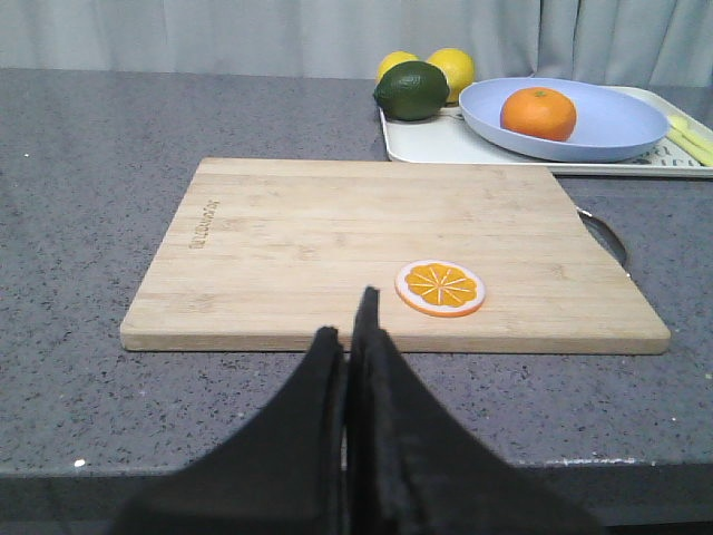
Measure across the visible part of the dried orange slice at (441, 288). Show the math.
True span ≈ 5.7 cm
Endpoints: (395, 279), (484, 297)
Apparent span = sqrt((484 - 395)^2 + (297 - 279)^2) = 91 px
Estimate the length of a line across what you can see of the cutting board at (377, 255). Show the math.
True span ≈ 32.4 cm
Endpoints: (157, 254), (612, 257)
Apparent span = sqrt((612 - 157)^2 + (257 - 254)^2) = 455 px
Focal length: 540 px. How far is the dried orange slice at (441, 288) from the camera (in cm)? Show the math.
Distance = focal length * true span / apparent span = 540 * 5.7 / 91 = 33.8 cm
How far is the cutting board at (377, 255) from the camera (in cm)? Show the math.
Distance = focal length * true span / apparent span = 540 * 32.4 / 455 = 38.5 cm
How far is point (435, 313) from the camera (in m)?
0.334
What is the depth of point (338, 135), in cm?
61.6
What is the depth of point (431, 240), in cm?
40.9
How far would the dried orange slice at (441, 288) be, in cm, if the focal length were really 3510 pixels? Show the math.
Distance = focal length * true span / apparent span = 3510 * 5.7 / 91 = 219.9 cm
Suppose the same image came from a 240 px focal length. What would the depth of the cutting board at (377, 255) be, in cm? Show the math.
Distance = focal length * true span / apparent span = 240 * 32.4 / 455 = 17.1 cm
